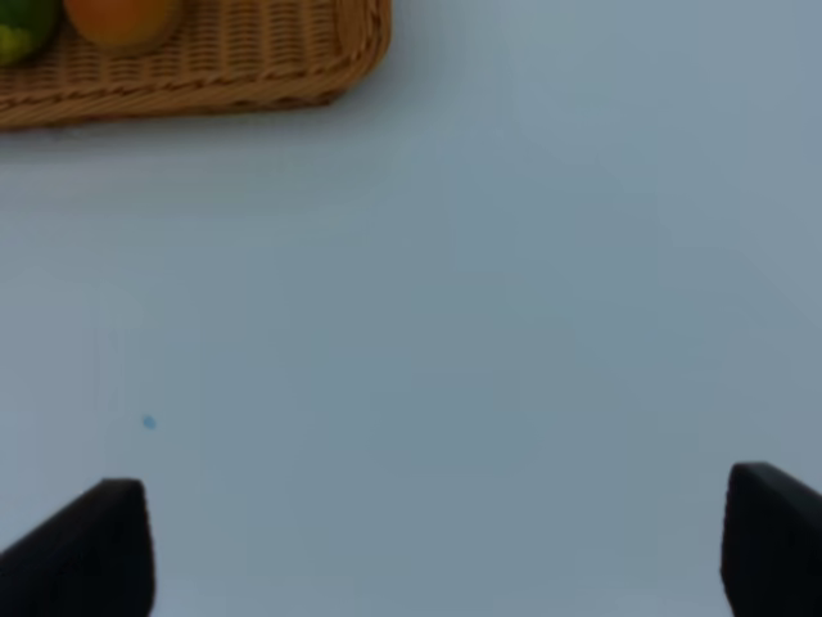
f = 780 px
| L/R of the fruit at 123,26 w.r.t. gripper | Left |
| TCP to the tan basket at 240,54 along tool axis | 39.0 cm |
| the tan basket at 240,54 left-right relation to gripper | Left |
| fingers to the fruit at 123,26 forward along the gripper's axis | 37.2 cm |
